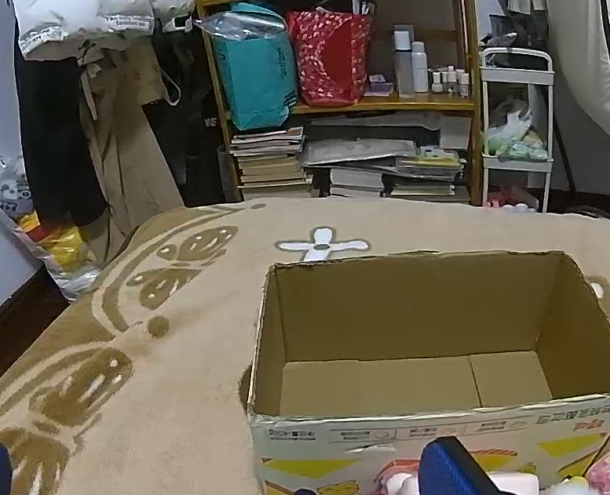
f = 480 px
wooden shelf pixel: x=340, y=107
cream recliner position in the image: Cream recliner not found.
